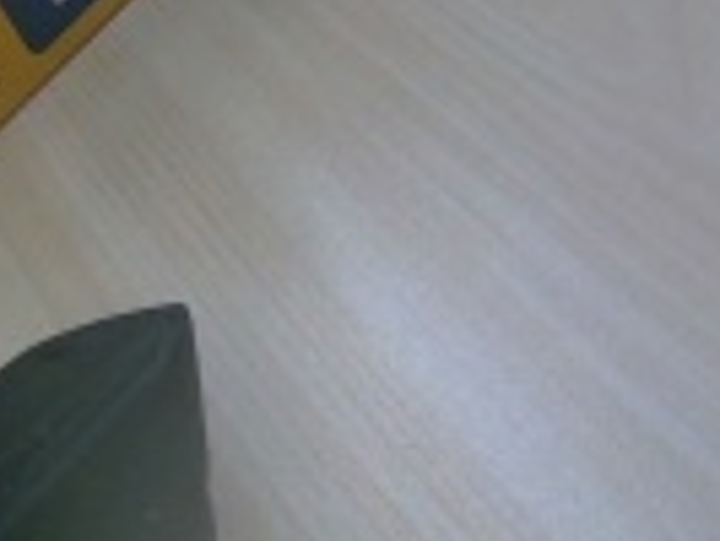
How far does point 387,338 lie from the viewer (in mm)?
194

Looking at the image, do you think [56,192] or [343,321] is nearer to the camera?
[343,321]

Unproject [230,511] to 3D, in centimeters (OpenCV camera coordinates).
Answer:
(-1.8, 3.6, 18.3)

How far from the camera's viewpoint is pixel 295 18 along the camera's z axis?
0.795ft

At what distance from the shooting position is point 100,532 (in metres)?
0.08

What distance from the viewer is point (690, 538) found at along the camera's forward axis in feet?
0.53

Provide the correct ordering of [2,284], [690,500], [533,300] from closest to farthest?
[690,500] < [533,300] < [2,284]

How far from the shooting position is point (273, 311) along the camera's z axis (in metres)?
0.20

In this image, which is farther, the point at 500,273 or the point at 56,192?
the point at 56,192

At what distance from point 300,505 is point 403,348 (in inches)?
1.16

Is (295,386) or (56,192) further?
(56,192)

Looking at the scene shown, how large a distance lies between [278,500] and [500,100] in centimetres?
8.4

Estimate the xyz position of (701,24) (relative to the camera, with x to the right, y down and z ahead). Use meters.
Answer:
(0.065, -0.048, 0.218)

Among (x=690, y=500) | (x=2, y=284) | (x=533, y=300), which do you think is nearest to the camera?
(x=690, y=500)

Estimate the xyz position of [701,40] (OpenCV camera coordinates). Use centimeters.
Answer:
(6.4, -4.4, 21.6)

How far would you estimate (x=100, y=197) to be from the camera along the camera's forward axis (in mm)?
226

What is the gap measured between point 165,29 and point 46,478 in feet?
0.60

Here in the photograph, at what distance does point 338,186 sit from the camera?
0.705ft

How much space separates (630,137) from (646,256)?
0.087ft

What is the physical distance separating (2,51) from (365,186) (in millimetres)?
73

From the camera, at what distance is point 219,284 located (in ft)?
0.68

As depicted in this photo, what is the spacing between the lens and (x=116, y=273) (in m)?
0.21

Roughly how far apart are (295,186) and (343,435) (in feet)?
0.17
